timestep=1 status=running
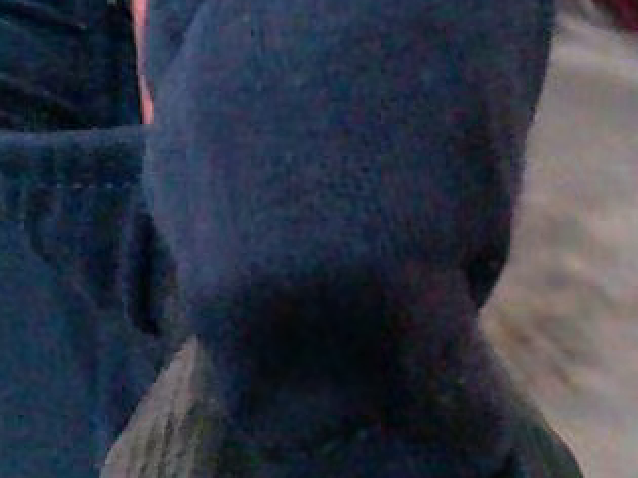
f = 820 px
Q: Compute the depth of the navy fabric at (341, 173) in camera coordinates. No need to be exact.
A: ~57 millimeters
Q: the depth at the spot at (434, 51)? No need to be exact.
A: ~59 millimeters
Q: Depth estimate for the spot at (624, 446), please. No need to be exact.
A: ~991 millimeters
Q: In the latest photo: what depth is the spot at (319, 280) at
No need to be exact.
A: ~57 millimeters
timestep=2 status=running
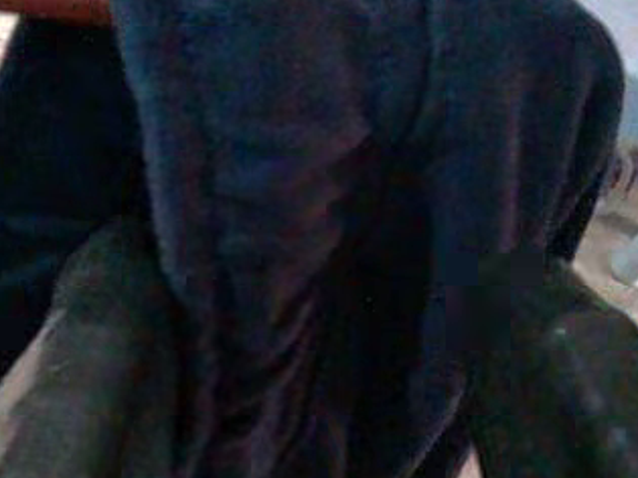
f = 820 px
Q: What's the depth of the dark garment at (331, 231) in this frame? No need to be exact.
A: ~97 millimeters
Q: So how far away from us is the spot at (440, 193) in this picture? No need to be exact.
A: ~109 millimeters
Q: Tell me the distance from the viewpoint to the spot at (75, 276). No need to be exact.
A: ~79 millimeters
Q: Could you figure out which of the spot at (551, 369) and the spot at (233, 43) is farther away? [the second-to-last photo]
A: the spot at (551, 369)
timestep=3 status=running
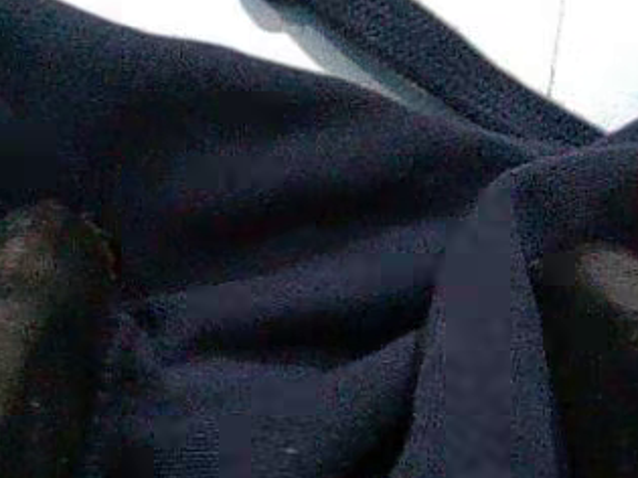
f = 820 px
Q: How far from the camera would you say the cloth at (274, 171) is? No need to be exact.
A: ~104 millimeters
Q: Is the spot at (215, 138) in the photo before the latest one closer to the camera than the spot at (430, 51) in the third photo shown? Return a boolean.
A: true
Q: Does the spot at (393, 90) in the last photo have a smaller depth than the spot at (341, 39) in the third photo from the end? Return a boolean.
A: false
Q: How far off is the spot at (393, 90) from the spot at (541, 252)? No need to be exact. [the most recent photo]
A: ~47 millimeters
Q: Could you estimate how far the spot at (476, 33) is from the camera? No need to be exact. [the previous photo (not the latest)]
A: ~107 millimeters
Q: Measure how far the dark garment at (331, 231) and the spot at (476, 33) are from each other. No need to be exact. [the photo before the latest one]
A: ~33 millimeters
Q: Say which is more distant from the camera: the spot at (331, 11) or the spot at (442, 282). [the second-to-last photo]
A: the spot at (442, 282)
